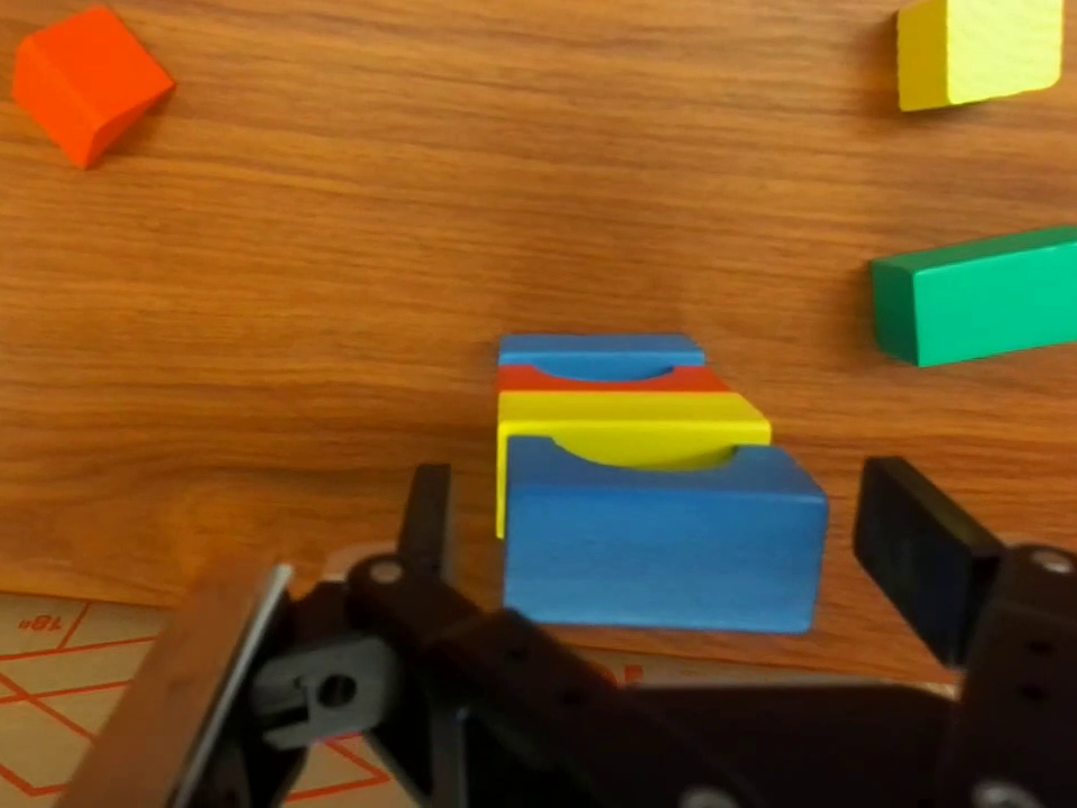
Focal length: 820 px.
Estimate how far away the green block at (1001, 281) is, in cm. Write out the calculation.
True span ≈ 3.3 cm
Endpoints: (994, 238), (1014, 350)
Apparent span = sqrt((1014 - 994)^2 + (350 - 238)^2) = 114 px
Depth = focal length * true span / apparent span = 820 * 3.3 / 114 = 23.7 cm
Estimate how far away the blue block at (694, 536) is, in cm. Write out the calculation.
True span ≈ 5.9 cm
Endpoints: (505, 529), (822, 541)
Apparent span = sqrt((822 - 505)^2 + (541 - 529)^2) = 317 px
Depth = focal length * true span / apparent span = 820 * 5.9 / 317 = 15.3 cm
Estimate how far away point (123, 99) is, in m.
0.233
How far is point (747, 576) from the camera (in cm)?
15.6
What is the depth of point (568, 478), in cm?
15.8
